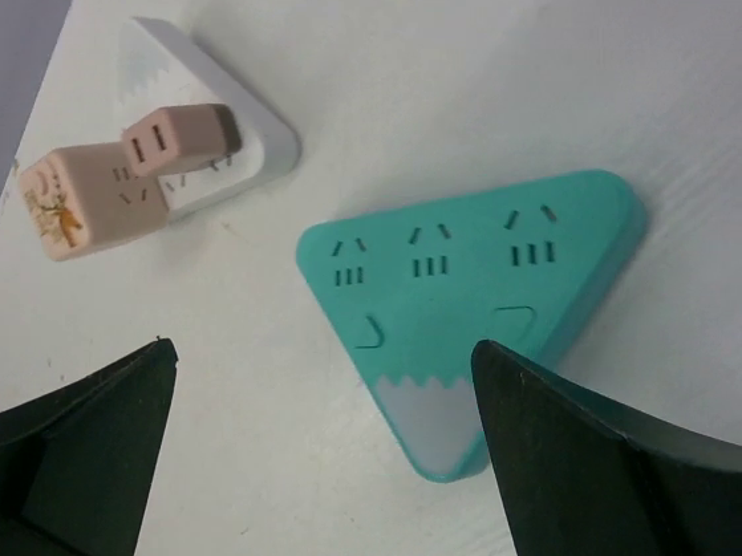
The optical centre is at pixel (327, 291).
where's the beige cube socket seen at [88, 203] relative to the fingertips? xyz in inches, axes x right, y down, z forward (-5.1, -2.6, 5.3)
